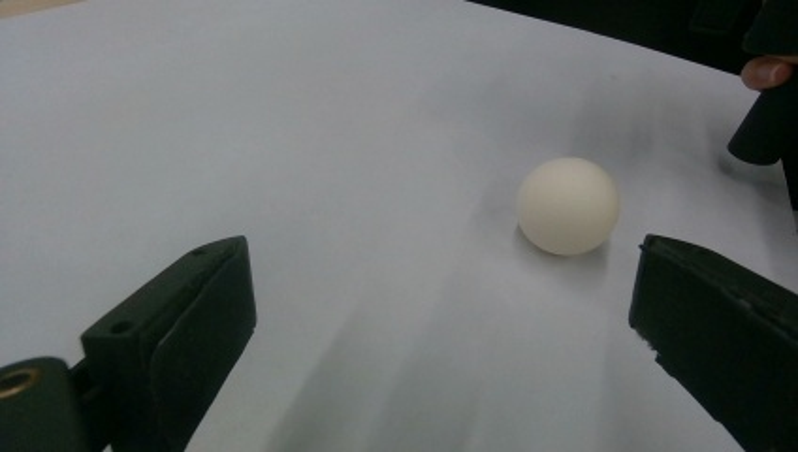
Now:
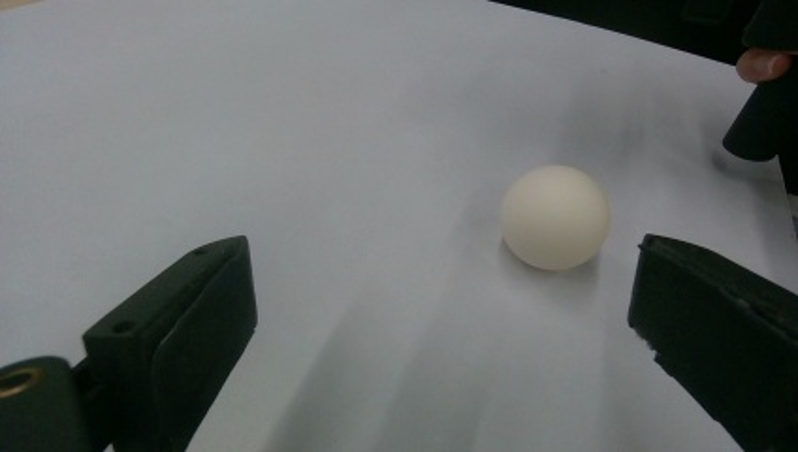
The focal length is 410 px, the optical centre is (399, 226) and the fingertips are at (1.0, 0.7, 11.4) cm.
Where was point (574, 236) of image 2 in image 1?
[586, 221]
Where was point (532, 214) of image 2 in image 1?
[547, 201]
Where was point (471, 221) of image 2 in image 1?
[485, 212]
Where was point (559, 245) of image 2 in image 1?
[572, 230]
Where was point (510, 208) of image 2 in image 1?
[526, 197]
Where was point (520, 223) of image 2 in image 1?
[535, 210]
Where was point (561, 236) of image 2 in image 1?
[574, 221]
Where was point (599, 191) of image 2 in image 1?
[610, 181]
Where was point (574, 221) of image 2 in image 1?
[587, 207]
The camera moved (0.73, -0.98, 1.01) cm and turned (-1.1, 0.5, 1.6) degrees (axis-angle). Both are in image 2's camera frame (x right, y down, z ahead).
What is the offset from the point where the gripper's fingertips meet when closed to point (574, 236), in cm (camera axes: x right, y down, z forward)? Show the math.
Match in image 1: (586, 221)
Lens distortion: small
With the camera's turn undone = (586, 221) rotated by (1.1, -0.5, -1.6) degrees = (581, 208)
Parallax in y = 208 − 236 = -28 px
Pixels from centre = 208 − 226 = -18 px
Depth = (focal length × move down − pixels from centre × move ahead) ÷ parallax = (410 × (-0.98) − (-18) × 1.01) ÷ (-28) = (-401.8 − (-18.18)) ÷ (-28) = -383.62 ÷ (-28) = 13.7 cm
Right of the camera = (x − centre x) × depth ÷ focal length = (574 − 399) × 13.7 ÷ 410 = 5.8 cm
Down from the camera = (y − centre y) × depth ÷ focal length = (236 − 226) × 13.7 ÷ 410 = 0.3 cm
From the fingertips = (right, down, depth) − fingertips = (5.8, 0.3, 13.7) − (1.0, 0.7, 11.4) = (4.8, -0.4, 2.3) cm
If I closed now, would that point be between the fingertips? no
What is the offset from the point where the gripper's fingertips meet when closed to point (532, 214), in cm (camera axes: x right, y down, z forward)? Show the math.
Match in image 1: (547, 201)
Lens distortion: small
With the camera's turn undone = (547, 201) rotated by (1.1, -0.5, -1.6) degrees = (542, 189)
Parallax in y = 189 − 214 = -25 px
Pixels from centre = 189 − 226 = -37 px
Depth = (focal length × move down − pixels from centre × move ahead) ÷ parallax = (410 × (-0.98) − (-37) × 1.01) ÷ (-25) = (-401.8 − (-37.37)) ÷ (-25) = -364.43 ÷ (-25) = 14.6 cm
Right of the camera = (x − centre x) × depth ÷ focal length = (532 − 399) × 14.6 ÷ 410 = 4.7 cm
Down from the camera = (y − centre y) × depth ÷ focal length = (214 − 226) × 14.6 ÷ 410 = -0.4 cm
From the fingertips = (right, down, depth) − fingertips = (4.7, -0.4, 14.6) − (1.0, 0.7, 11.4) = (3.7, -1.1, 3.2) cm
If I closed now, would that point be between the fingertips? no
